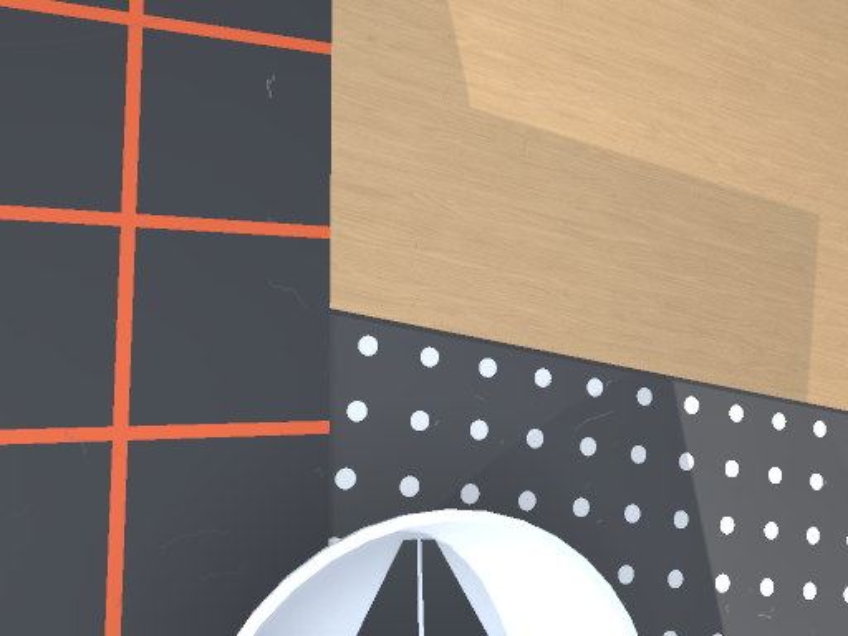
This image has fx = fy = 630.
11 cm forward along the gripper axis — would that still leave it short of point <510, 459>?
no
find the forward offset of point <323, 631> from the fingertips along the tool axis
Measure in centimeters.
Point <323, 631> is 5.9 cm ahead.
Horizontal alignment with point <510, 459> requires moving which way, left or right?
Right, that's it.
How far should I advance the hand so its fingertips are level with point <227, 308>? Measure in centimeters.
Around 6.8 cm to go.
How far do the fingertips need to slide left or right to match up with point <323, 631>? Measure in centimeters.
Just about 2.6 cm left.
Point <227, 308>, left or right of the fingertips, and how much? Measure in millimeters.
Roughly 54 mm left for point <227, 308>.
